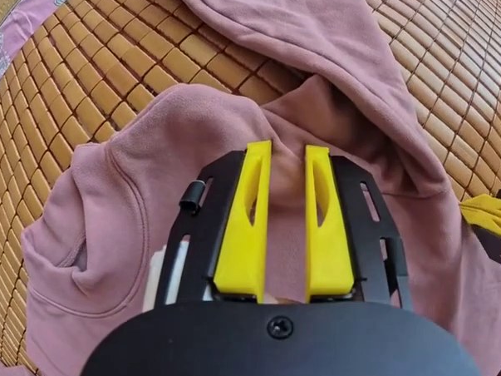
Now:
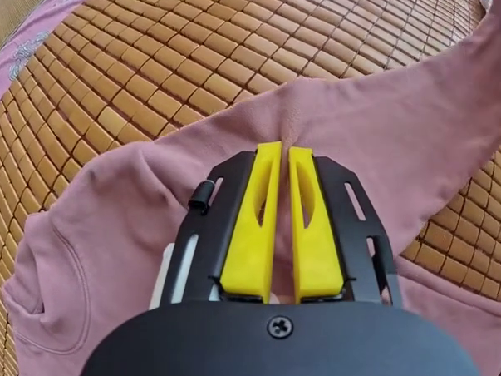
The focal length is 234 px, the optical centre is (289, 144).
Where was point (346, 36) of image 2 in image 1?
[429, 14]
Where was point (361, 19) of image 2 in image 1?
[440, 2]
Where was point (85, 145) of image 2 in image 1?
[160, 72]
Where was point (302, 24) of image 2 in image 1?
out of view
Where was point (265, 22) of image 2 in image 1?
out of view
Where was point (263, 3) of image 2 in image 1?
out of view
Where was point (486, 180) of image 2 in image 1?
out of view
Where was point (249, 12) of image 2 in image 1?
out of view
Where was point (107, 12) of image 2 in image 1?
out of view
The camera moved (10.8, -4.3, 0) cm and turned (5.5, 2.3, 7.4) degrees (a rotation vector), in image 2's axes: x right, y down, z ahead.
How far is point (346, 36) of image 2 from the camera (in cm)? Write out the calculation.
Match in image 1: (429, 14)
Lens distortion: too large to triangulate
Depth by eye ≈ 35.6 cm
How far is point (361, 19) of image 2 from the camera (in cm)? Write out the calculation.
Match in image 1: (440, 2)
Lens distortion: too large to triangulate
Depth by eye ≈ 37.6 cm
